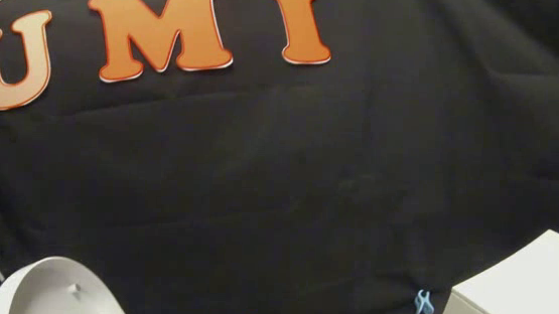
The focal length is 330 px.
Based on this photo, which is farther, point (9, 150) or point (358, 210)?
point (358, 210)

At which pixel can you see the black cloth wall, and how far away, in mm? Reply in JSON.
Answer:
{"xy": [266, 188], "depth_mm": 1014}

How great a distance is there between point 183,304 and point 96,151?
0.664m

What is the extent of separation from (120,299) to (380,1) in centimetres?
163.3

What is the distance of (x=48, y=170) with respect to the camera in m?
0.794

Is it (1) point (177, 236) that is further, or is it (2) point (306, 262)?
(2) point (306, 262)

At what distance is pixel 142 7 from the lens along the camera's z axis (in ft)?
2.737

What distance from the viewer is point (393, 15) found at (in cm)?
118.1

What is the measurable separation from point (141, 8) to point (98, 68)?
254 millimetres

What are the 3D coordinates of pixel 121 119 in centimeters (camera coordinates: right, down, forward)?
(-43.3, -13.2, 84.6)

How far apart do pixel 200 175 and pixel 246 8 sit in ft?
2.056

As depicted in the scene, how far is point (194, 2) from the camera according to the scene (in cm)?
89.5

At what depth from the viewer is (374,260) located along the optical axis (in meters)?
1.179

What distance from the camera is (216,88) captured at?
0.937 metres

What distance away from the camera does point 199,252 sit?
973 millimetres

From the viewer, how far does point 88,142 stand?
824mm

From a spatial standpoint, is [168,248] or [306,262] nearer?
[168,248]

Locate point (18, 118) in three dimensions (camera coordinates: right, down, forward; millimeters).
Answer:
(-739, -164, 743)
